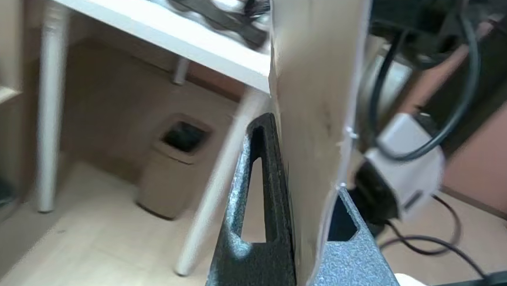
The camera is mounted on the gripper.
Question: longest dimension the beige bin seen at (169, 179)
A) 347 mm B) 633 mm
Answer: A) 347 mm

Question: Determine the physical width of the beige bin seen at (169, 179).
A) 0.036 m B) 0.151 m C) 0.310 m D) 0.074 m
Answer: B) 0.151 m

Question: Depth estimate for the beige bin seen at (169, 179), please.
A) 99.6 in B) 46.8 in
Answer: B) 46.8 in

